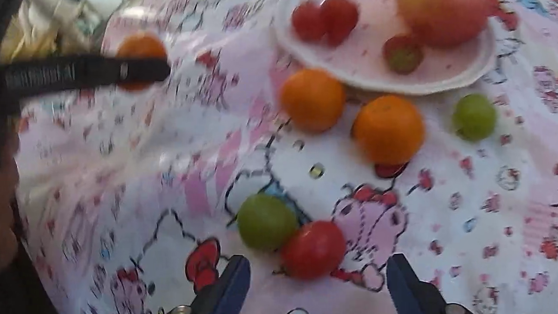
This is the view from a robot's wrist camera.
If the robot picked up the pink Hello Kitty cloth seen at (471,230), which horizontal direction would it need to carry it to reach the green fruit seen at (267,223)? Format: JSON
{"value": "left"}
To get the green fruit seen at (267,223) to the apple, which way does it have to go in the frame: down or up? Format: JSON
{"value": "up"}
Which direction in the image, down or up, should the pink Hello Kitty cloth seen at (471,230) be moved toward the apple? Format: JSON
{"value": "up"}
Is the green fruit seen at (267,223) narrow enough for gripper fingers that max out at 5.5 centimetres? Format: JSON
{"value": true}
